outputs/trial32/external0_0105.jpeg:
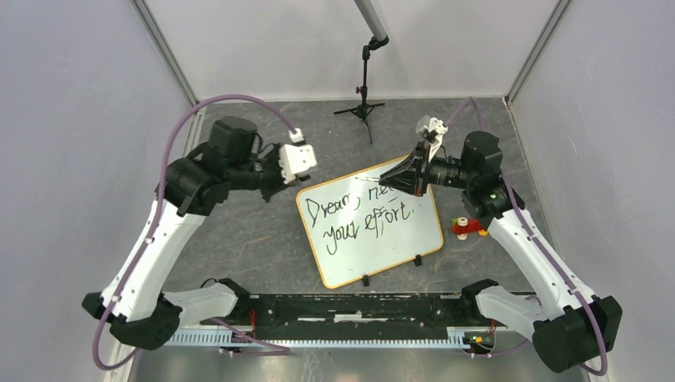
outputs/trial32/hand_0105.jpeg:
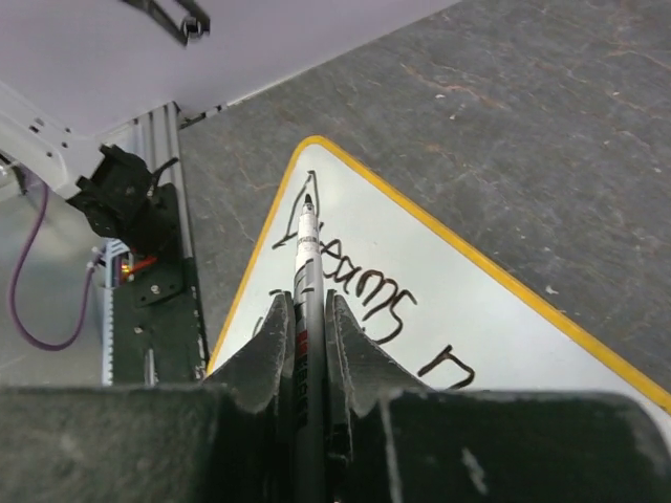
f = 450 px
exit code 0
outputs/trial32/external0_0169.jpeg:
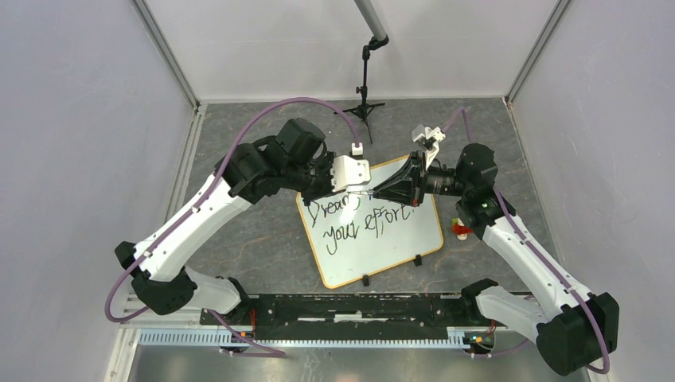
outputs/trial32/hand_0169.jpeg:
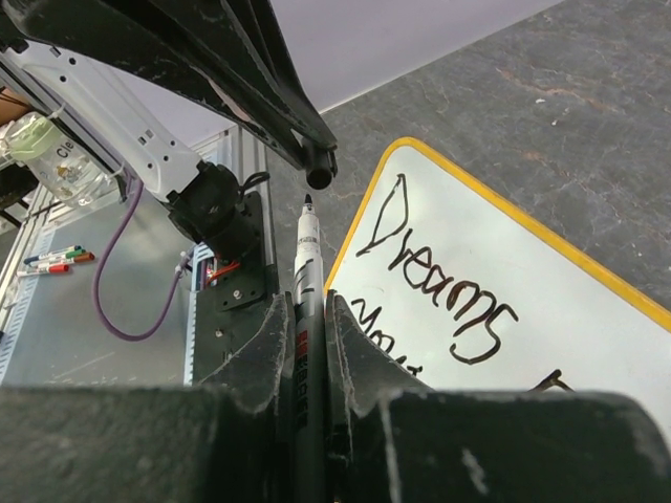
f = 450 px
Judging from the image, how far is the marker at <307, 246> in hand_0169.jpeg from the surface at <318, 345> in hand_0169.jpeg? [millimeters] About 71 millimeters.
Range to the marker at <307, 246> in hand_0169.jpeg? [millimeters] About 164 millimeters.
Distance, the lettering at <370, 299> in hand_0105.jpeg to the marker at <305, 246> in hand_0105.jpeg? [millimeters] About 143 millimeters.
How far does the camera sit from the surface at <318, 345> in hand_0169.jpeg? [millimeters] About 96 millimeters.
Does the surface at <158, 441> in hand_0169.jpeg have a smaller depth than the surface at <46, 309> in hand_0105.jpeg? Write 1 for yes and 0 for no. 1
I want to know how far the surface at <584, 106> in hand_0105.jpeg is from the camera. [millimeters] About 544 millimeters.
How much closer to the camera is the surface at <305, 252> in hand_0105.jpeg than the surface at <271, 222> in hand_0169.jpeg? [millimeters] 477 millimeters.
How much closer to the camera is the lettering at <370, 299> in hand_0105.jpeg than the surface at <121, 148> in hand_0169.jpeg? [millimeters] 157 millimeters.
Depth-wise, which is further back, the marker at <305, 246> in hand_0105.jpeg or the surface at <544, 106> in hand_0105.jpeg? The surface at <544, 106> in hand_0105.jpeg.
